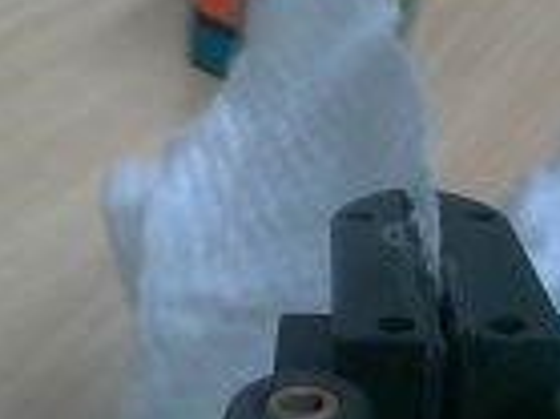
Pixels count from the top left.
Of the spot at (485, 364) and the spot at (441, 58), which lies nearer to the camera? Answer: The spot at (485, 364).
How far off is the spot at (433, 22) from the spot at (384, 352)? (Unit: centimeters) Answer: 23.9cm.
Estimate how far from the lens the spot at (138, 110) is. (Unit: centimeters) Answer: 26.0cm.
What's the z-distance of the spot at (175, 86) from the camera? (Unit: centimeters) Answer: 26.8cm.
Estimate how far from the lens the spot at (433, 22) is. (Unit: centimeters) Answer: 30.2cm.
